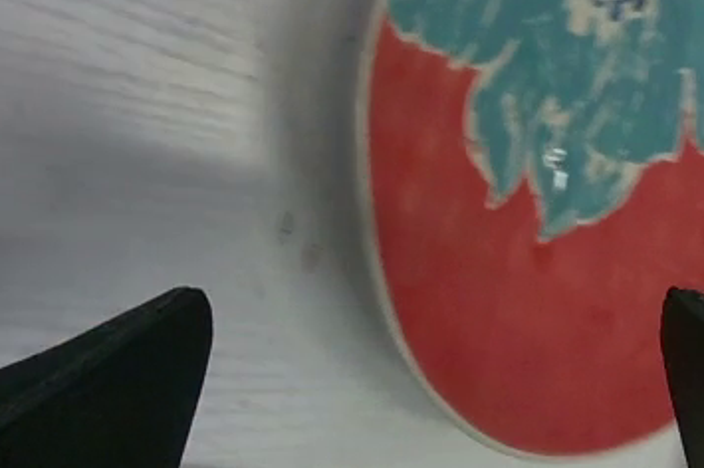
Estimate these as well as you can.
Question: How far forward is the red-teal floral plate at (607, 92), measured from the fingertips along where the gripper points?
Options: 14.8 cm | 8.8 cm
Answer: 8.8 cm

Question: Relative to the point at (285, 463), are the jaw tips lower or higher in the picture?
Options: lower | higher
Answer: higher

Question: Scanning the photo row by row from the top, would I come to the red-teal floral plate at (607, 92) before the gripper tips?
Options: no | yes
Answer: yes

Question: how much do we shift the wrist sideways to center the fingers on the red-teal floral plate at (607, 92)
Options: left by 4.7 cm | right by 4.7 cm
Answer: right by 4.7 cm

